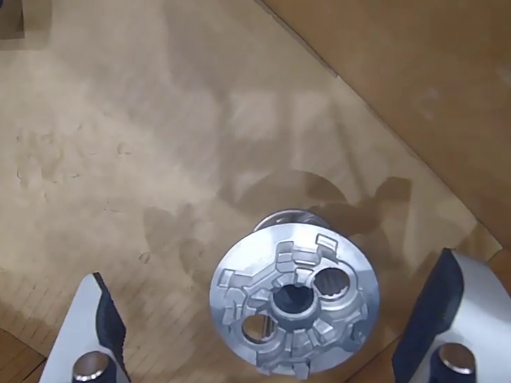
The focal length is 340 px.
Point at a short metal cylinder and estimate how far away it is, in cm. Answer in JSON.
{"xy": [295, 295], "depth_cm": 11.3}
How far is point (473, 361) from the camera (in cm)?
7.3
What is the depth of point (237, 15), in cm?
13.1
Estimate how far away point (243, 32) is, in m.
0.13
